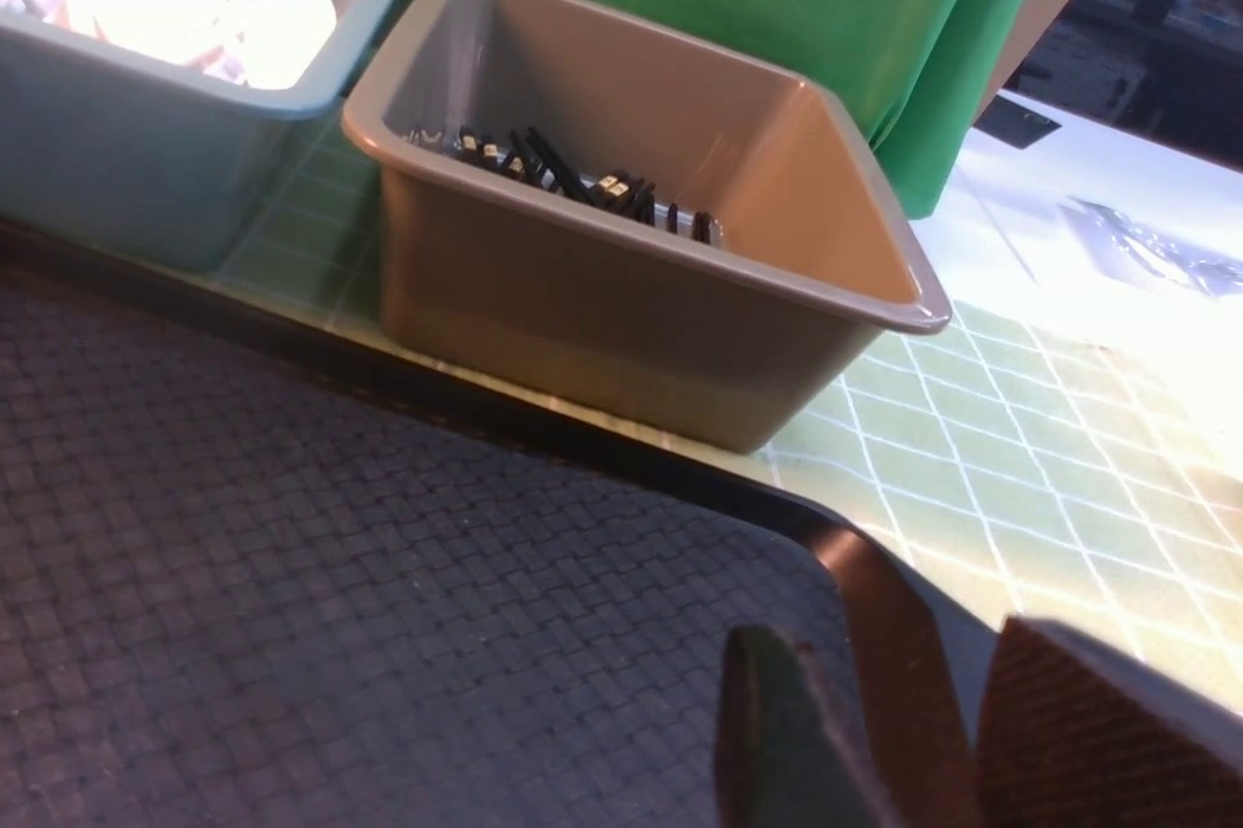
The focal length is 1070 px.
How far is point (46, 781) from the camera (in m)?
0.226
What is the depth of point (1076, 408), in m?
0.521
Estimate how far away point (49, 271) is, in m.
0.372
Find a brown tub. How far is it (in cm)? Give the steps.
Position in the image: (675, 284)
Edges: (341, 121), (946, 325)
Span in the image = √((946 - 341)² + (325 - 121)²) = 638 px
Real span ≈ 20.6 cm
Depth = focal length × real span / span in the image = 1070 × 20.6 / 638 = 34.5 cm
